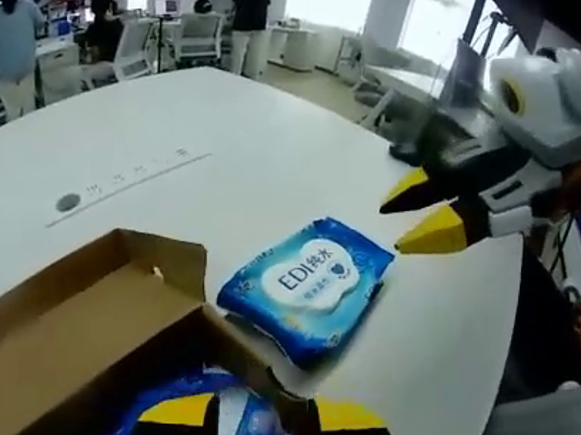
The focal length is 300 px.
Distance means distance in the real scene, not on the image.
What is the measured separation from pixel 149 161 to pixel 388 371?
0.466 meters

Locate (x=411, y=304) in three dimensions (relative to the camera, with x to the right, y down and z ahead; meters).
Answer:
(0.152, 0.103, 0.340)

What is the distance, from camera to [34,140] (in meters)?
0.481

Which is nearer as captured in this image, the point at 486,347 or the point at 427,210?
the point at 486,347

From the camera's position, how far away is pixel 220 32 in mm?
2603

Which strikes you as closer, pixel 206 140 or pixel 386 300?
pixel 386 300

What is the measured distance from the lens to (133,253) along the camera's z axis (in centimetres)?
26.8

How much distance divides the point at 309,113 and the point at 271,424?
2.406 feet

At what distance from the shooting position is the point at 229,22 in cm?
275.9

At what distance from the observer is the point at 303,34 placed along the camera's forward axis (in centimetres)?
378.1

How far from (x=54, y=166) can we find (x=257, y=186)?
1.240 ft

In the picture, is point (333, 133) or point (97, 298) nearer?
point (97, 298)

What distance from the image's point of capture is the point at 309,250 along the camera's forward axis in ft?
1.039

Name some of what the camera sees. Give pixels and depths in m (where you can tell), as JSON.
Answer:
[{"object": "blue-and-white packet", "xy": [223, 421]}, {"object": "white table", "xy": [150, 159], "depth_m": 0.469}, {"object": "shoe box", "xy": [43, 380], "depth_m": 0.126}, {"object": "wipes pack", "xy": [303, 287], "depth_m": 0.275}]

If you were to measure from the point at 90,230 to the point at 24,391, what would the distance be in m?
0.247

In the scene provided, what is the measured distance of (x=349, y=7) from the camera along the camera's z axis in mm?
3685

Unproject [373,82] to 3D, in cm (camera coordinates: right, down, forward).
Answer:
(66.0, -108.0, 214.4)

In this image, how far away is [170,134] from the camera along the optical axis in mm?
548
